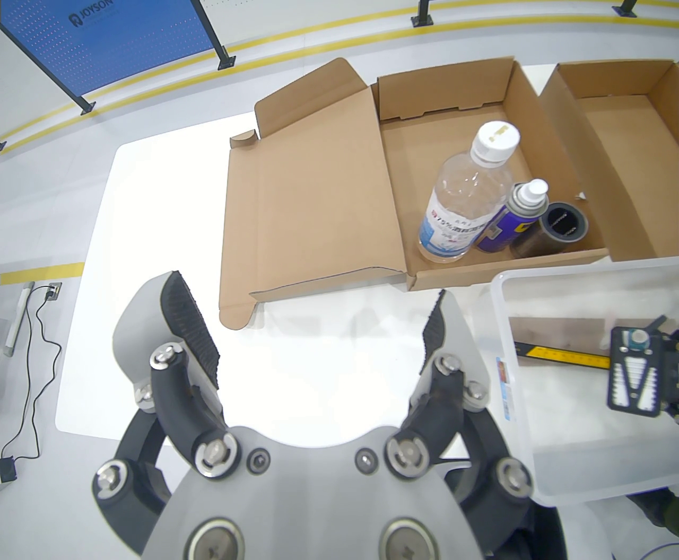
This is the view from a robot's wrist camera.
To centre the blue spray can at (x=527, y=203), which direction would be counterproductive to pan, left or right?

left

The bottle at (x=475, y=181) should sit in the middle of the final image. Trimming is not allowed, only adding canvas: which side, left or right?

right

